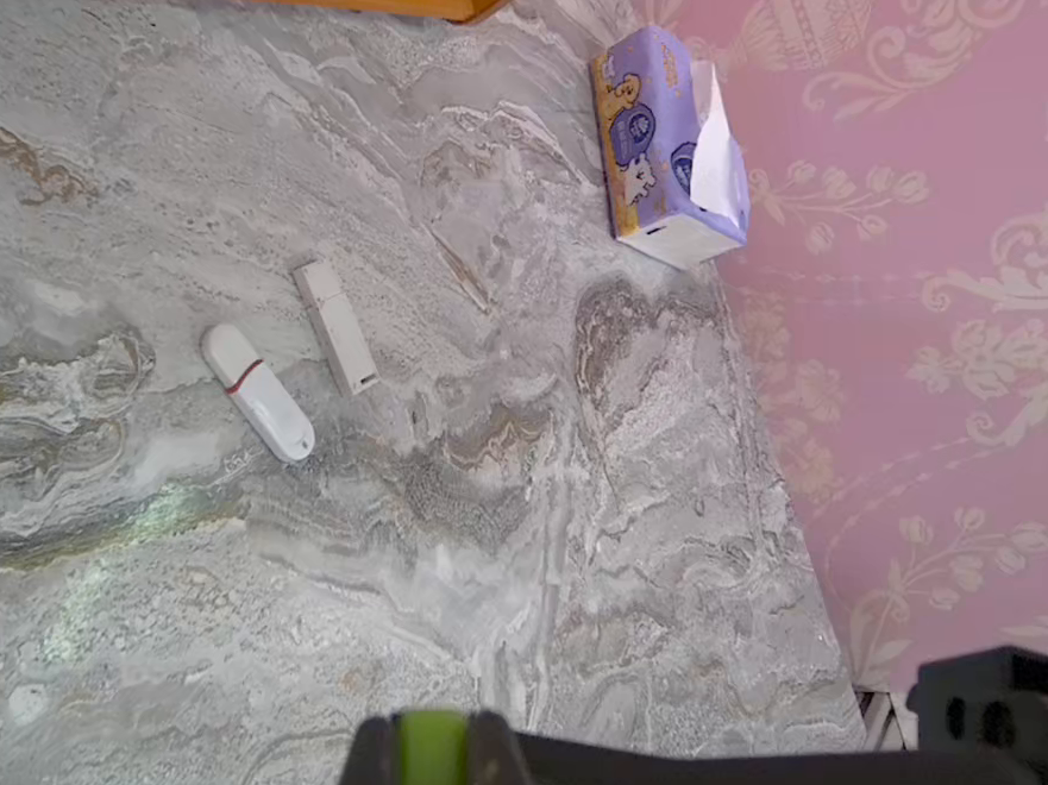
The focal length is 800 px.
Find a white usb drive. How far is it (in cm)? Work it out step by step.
Position in the image: (319, 284)
Edge pixels: (311, 262), (362, 389)
Size in the image = sqrt((362 - 311)^2 + (389 - 262)^2) = 137 px
Real size: about 5.5 cm
Distance = focal length * real size / size in the image = 800 * 5.5 / 137 = 32.1 cm
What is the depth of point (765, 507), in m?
0.609
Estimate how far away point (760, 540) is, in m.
0.591
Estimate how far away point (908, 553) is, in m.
0.661
